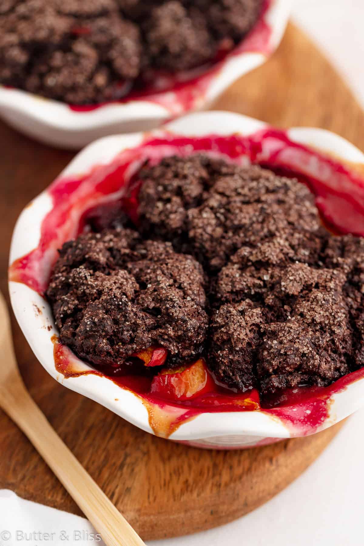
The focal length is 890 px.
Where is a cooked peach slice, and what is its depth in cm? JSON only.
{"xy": [183, 382], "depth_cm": 30.1}
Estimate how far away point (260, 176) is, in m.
0.341
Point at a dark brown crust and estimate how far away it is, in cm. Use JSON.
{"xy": [127, 298], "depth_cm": 30.4}
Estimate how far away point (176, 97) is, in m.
0.401
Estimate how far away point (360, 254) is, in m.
0.319
